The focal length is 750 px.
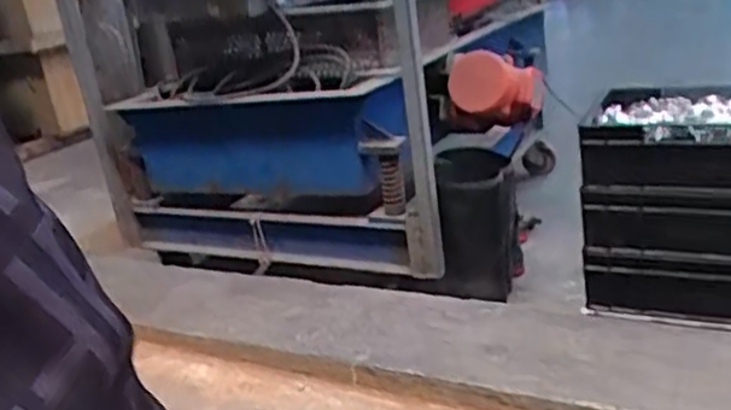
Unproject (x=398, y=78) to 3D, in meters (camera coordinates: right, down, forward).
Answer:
(0.060, -0.228, 1.359)

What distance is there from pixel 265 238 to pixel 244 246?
0.198 feet

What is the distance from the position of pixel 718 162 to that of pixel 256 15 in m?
0.888

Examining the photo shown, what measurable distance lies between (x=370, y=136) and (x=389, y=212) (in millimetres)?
154

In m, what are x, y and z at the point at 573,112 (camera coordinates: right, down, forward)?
(0.644, -0.285, 2.322)

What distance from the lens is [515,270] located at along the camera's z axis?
60.25 inches

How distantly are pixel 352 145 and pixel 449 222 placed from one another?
0.242 meters

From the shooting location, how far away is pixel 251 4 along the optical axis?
1474mm

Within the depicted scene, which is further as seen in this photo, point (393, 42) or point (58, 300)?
point (393, 42)

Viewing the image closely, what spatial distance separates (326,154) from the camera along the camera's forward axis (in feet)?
4.711

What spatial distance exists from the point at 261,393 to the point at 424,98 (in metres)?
0.643

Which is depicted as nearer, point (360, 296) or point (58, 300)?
point (58, 300)

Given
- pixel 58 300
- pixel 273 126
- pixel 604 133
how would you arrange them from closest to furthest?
1. pixel 58 300
2. pixel 604 133
3. pixel 273 126

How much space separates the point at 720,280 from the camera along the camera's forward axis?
1115 mm

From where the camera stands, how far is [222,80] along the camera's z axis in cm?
154.2

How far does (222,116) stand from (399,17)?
46.1 centimetres

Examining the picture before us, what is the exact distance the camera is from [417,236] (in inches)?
55.00

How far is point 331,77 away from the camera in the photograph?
1.475 meters

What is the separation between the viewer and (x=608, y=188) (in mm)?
1115

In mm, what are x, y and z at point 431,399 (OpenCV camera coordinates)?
(88, 260, 1002)

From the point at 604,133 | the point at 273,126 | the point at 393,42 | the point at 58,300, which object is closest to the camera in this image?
the point at 58,300

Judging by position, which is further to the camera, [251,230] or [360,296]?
[251,230]

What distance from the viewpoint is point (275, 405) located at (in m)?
1.058
